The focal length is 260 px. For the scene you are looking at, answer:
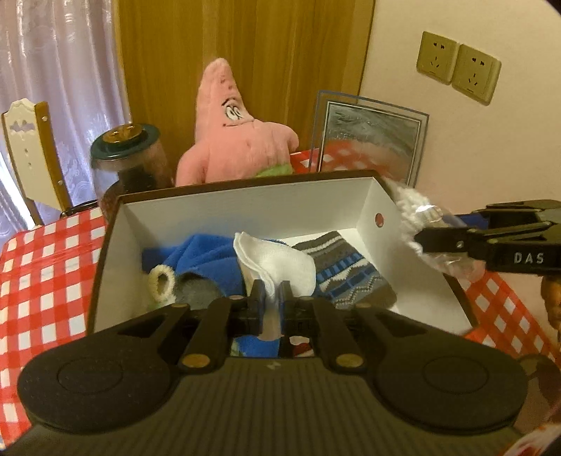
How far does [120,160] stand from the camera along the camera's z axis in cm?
28.6

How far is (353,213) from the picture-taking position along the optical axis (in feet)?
1.267

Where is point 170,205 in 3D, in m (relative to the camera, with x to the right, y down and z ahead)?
(-0.125, -0.021, 0.303)

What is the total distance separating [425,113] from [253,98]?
0.330 m

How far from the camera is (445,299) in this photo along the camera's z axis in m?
0.221

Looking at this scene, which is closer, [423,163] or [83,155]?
[423,163]

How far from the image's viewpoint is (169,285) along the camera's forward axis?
0.313 metres

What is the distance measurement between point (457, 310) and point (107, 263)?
356 mm

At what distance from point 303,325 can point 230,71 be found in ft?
1.320

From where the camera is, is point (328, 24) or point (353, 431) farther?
point (328, 24)

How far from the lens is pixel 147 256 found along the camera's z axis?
13.31 inches

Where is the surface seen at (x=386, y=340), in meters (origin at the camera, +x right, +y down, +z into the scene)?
(0.033, 0.034, 0.065)

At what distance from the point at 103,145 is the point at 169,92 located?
14.9cm

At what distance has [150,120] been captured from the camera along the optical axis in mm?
381

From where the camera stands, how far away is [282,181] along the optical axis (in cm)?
31.9

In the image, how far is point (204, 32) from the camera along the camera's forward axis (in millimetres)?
324

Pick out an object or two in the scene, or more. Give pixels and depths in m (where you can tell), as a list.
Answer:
- small cream ring (162, 282)
- folded white cloth (277, 261): 0.172 m
- framed mirror (371, 136)
- dark-lidded jar (128, 158): 0.289 m
- red checked tablecloth (42, 252)
- open brown box (245, 203): 0.327 m
